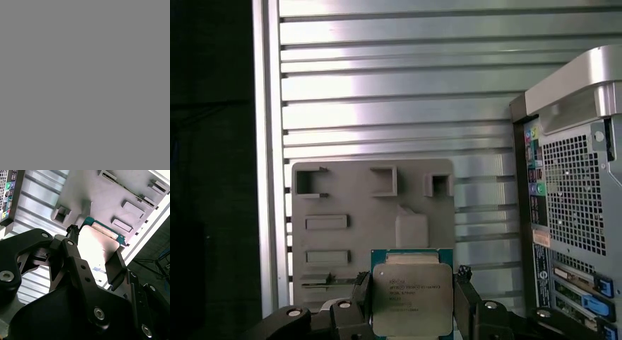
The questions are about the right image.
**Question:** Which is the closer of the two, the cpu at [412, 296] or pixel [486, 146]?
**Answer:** The cpu at [412, 296].

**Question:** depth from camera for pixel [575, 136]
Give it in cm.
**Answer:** 27.5 cm.

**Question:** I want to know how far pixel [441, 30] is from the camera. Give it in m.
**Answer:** 0.395 m.

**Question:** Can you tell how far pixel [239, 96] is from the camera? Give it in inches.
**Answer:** 48.1 in.

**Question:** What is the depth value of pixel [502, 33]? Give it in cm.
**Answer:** 39.7 cm.

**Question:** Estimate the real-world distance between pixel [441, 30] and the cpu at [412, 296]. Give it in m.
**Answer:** 0.369 m.

